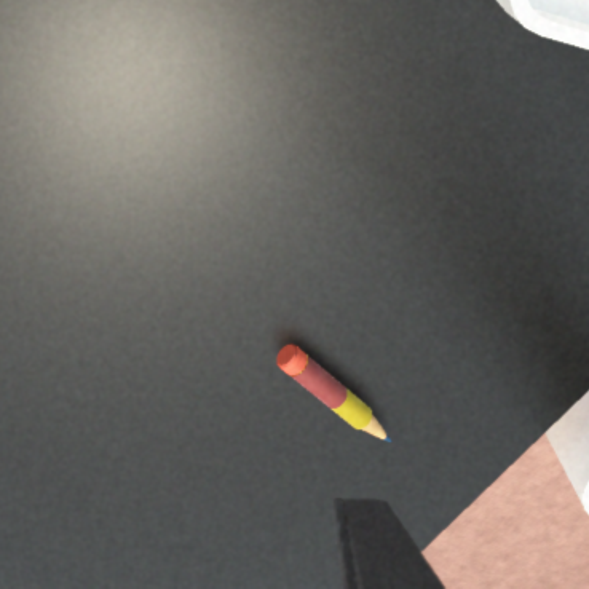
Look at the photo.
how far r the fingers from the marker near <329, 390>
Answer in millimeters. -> Estimated at 289 mm.
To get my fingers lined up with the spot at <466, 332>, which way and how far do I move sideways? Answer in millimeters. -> Just about 150 mm to the right.
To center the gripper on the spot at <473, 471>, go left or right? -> That's right.
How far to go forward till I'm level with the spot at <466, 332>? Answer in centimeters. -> 21.0 cm in the pointing direction.
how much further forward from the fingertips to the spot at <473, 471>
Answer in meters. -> The spot at <473, 471> is 0.207 m ahead.
